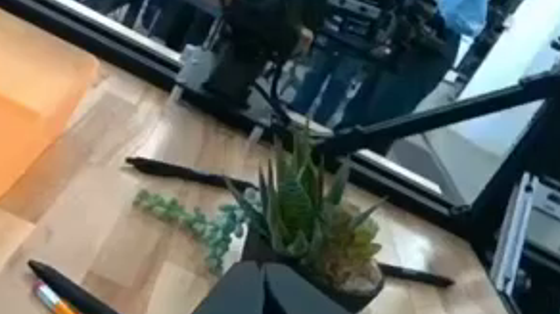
How far off is point (534, 108) from point (296, 119)?
A: 8.4 centimeters
B: 12.9 centimeters
C: 19.8 centimeters
D: 30.4 centimeters
-> D
At what distance from the camera does point (156, 311) appear?
A: 7.1 centimeters
B: 22.1 centimeters
C: 12.5 centimeters
D: 39.0 centimeters
-> D
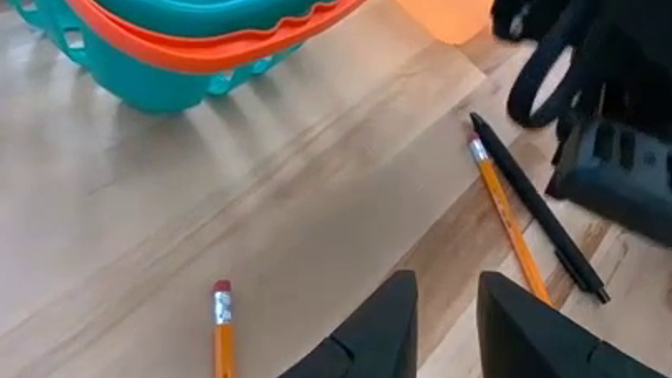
How far off is point (188, 20) from point (19, 47)?
A: 12.9 centimeters
B: 30.1 centimeters
C: 19.7 centimeters
-> A
At what distance from the camera does point (188, 20) appear?
A: 20.5 centimeters
B: 10.1 centimeters
C: 5.0 centimeters
-> A
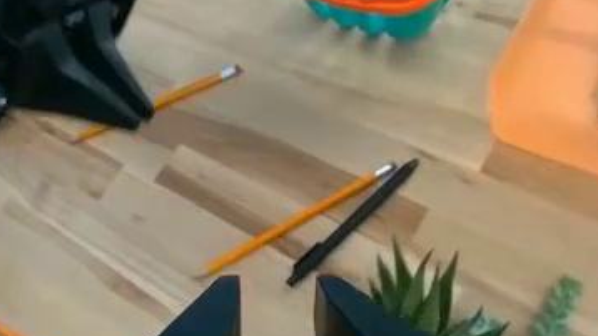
How far off is point (281, 276) from point (466, 119)?
A: 33.3 centimeters
B: 19.7 centimeters
C: 11.7 centimeters
D: 6.9 centimeters
-> B
At what distance from the camera does point (466, 119) appear?
A: 96.3 centimeters
B: 201.1 centimeters
C: 420.0 centimeters
D: 46.1 centimeters
-> D
